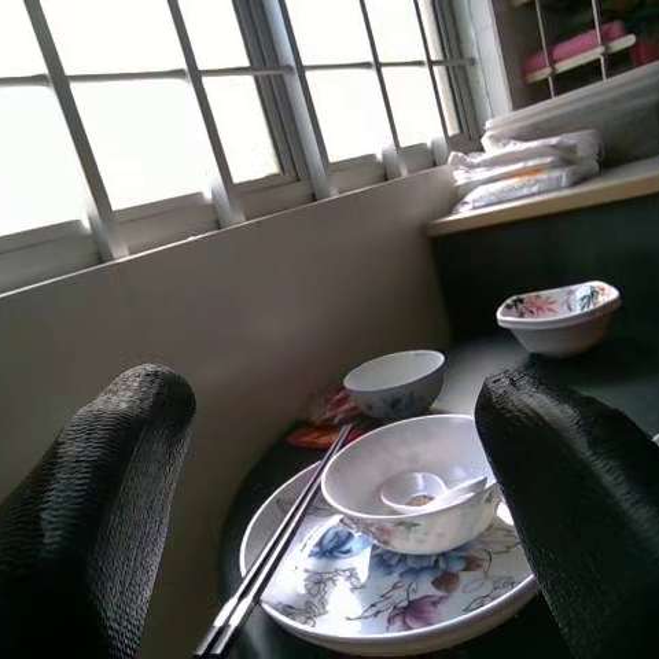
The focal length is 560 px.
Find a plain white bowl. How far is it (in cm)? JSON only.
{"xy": [409, 383], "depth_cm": 54.5}
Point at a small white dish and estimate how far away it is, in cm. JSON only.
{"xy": [562, 321], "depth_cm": 59.6}
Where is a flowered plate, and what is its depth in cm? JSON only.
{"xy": [352, 596], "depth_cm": 35.3}
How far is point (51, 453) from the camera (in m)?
0.070
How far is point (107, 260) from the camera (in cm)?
61.3
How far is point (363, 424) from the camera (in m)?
0.621
